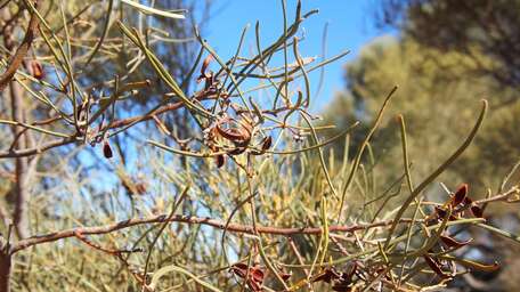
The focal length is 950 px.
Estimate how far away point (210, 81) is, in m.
0.44
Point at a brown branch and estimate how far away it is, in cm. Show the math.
Pixel: (185, 218)
Opposite edges: (14, 245), (390, 221)
Apparent size = √((390 − 14)² + (245 − 221)²) = 377 px
Actual size ≈ 19.1 cm
Distance from the camera = focal length × actual size / apparent size = 950 × 19.1 / 377 = 48.1 cm
